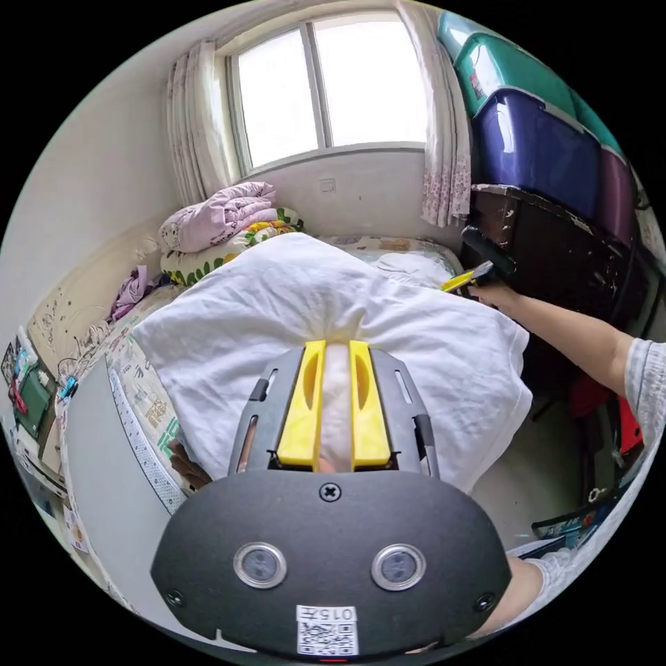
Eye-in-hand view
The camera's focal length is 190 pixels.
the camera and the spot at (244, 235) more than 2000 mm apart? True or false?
False.
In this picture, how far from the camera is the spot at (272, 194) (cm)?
103.2 cm.
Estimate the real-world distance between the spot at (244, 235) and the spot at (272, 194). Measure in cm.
46.1 cm.
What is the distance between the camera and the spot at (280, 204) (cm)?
124.8 cm.
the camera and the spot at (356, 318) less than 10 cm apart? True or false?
False.
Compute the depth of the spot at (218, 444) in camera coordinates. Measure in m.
0.120 m.
